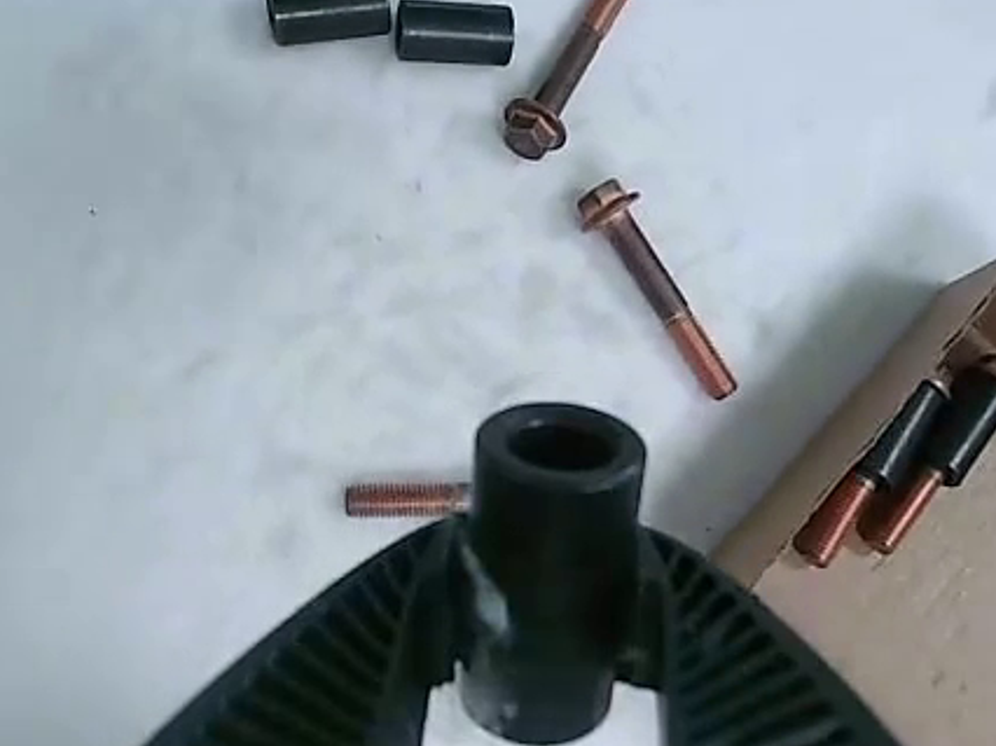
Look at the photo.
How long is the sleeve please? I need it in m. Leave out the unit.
0.042
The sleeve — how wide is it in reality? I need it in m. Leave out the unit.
0.020
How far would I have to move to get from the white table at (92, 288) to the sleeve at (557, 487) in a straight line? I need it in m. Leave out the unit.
0.216
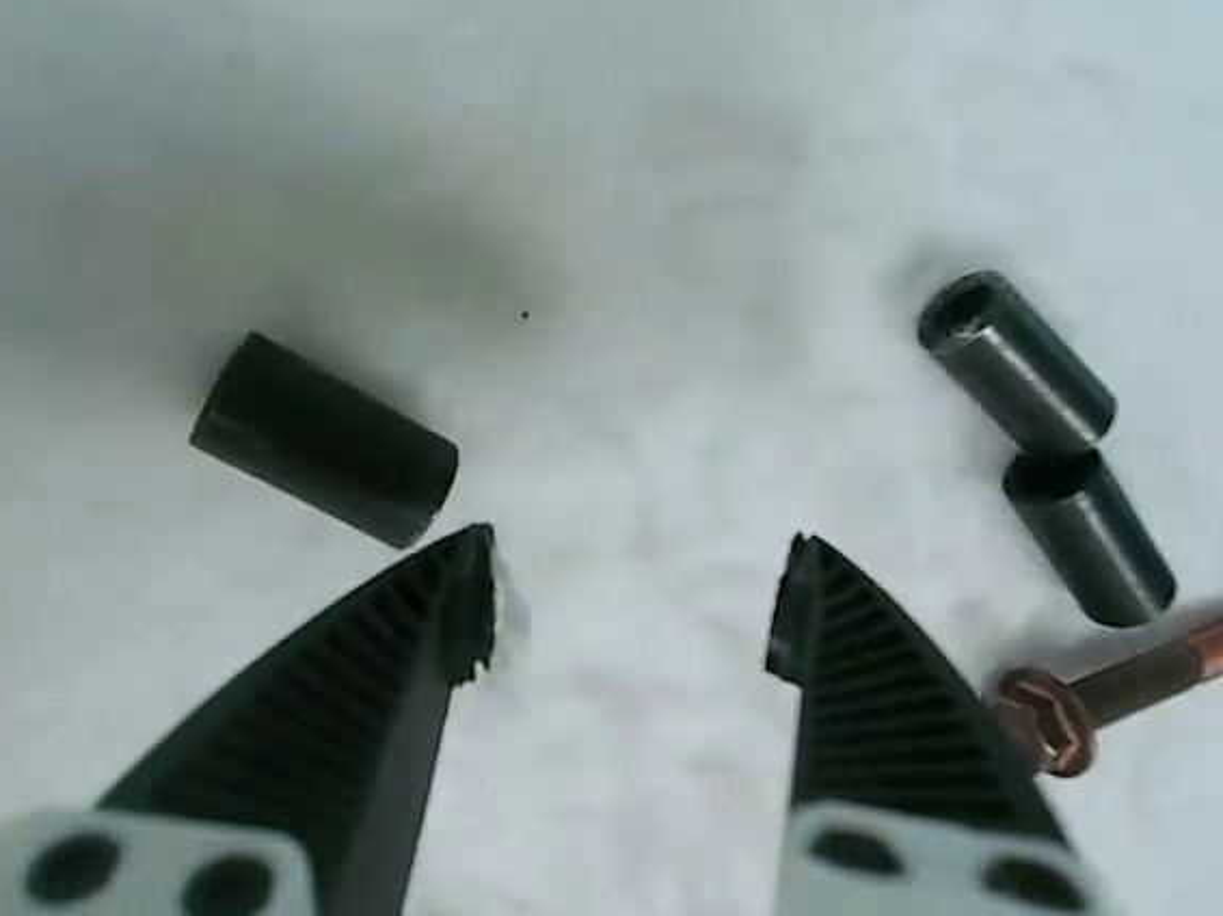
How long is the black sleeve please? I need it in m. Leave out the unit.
0.033
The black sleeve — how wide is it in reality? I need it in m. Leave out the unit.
0.017
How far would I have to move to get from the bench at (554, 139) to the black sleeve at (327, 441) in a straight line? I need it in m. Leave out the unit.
0.057
